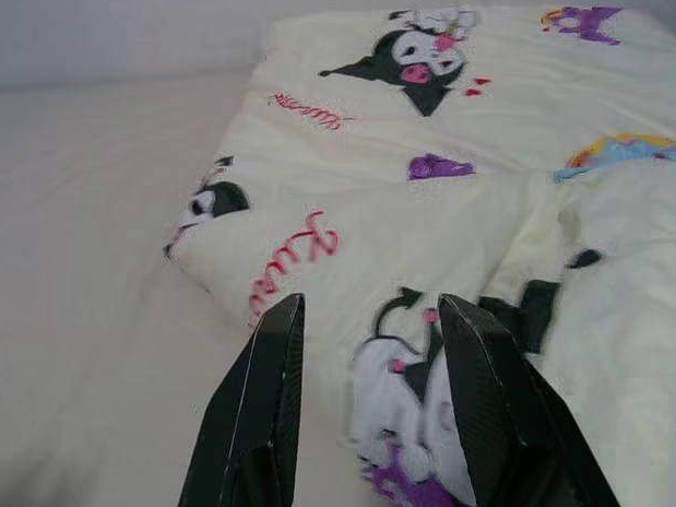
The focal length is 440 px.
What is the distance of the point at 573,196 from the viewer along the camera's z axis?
0.336 metres

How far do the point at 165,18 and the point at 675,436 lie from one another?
94.1cm

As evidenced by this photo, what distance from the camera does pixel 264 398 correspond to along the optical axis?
2.92 inches

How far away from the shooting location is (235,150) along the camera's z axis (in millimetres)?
584

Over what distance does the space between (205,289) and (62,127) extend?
61.2 centimetres

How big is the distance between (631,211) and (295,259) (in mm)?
245

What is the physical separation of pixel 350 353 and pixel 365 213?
4.79 inches

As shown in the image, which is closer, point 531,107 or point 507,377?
point 507,377

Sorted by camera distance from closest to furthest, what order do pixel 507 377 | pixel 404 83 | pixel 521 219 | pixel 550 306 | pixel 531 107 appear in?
pixel 507 377
pixel 550 306
pixel 521 219
pixel 531 107
pixel 404 83

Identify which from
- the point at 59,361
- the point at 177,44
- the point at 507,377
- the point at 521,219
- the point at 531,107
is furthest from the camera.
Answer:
the point at 177,44

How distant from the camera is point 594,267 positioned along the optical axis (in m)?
0.269

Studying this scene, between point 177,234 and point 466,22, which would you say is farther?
point 466,22

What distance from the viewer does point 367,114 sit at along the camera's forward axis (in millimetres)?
594

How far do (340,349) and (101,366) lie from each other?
10.82 inches

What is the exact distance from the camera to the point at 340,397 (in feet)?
1.059

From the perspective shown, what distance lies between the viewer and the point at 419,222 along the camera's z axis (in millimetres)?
362

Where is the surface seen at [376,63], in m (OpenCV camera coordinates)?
(0.058, -0.292, 0.676)

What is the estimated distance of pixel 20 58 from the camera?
906 mm

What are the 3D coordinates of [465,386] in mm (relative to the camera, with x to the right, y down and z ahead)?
(28, 29, 96)

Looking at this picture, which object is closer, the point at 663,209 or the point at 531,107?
the point at 663,209

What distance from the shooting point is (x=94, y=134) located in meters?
0.802

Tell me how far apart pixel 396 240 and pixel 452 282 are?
0.058 metres

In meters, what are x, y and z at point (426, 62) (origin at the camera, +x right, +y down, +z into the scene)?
(0.129, -0.280, 0.645)
